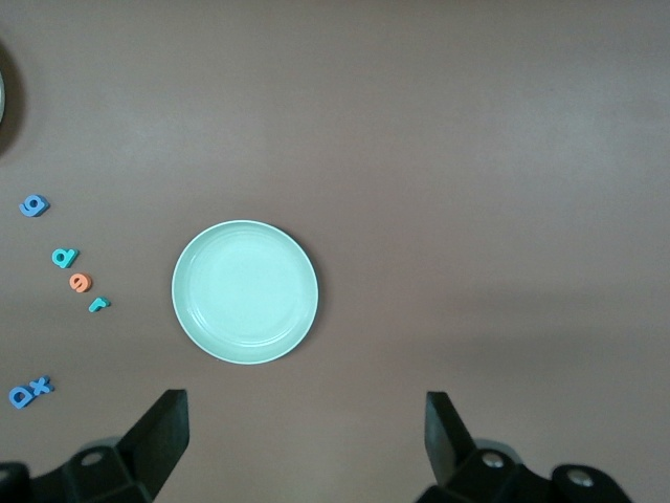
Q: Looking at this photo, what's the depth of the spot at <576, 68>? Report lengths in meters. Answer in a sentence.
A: Looking through the camera, the spot at <576, 68> is about 0.521m away.
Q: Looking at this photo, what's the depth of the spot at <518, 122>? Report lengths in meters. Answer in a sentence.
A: Looking through the camera, the spot at <518, 122> is about 0.532m away.
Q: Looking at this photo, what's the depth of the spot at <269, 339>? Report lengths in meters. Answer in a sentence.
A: Looking through the camera, the spot at <269, 339> is about 0.572m away.
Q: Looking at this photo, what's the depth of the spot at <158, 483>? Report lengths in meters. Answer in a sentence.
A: Looking through the camera, the spot at <158, 483> is about 0.126m away.
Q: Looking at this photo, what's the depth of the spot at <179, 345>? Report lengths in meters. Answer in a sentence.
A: Looking through the camera, the spot at <179, 345> is about 0.584m away.
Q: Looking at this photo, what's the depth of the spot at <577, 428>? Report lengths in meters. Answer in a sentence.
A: Looking through the camera, the spot at <577, 428> is about 0.588m away.
